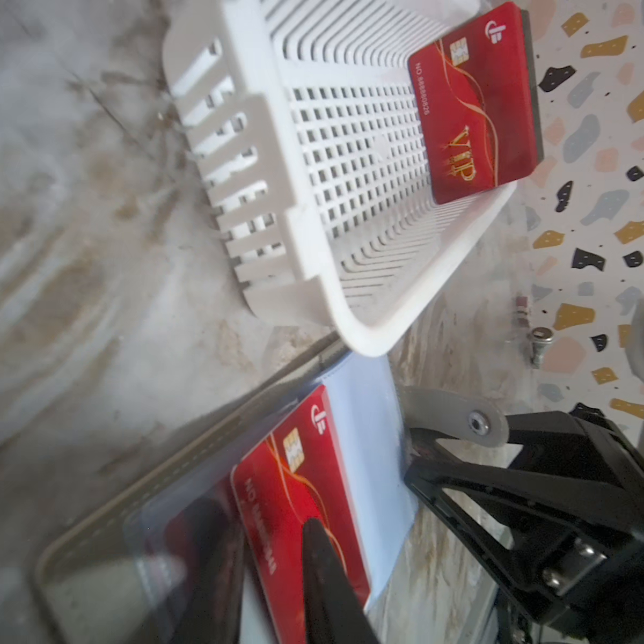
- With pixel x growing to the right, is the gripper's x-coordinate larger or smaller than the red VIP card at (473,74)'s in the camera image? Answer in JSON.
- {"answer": "smaller"}
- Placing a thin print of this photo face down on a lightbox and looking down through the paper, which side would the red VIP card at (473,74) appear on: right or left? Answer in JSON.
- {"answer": "left"}
